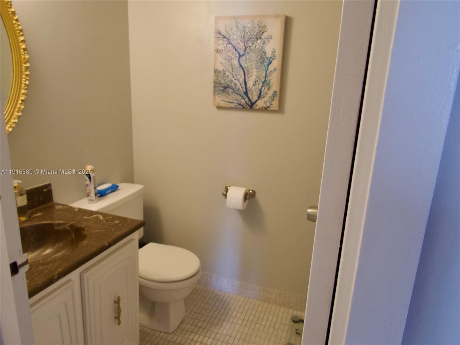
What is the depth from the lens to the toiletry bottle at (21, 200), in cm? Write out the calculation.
Edges: (18, 180), (24, 220)
Physical size across the line of sight ≈ 18.0 cm
Size in pixels = sqrt((24 - 18)^2 + (220 - 180)^2) = 40 px
Focal length ≈ 320 px
Distance = focal length * physical size / size in pixels = 320 * 18.0 / 40 = 144.0 cm
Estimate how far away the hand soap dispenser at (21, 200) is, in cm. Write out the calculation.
Edges: (18, 180), (24, 220)
Physical size across the line of sight ≈ 18.2 cm
Size in pixels = sqrt((24 - 18)^2 + (220 - 180)^2) = 40 px
Distance = focal length * physical size / size in pixels = 320 * 18.2 / 40 = 145.6 cm
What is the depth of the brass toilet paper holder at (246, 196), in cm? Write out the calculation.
Edges: (222, 191), (255, 197)
Physical size across the line of sight ≈ 21.1 cm
Size in pixels = sqrt((255 - 222)^2 + (197 - 191)^2) = 34 px
Distance = focal length * physical size / size in pixels = 320 * 21.1 / 34 = 198.6 cm
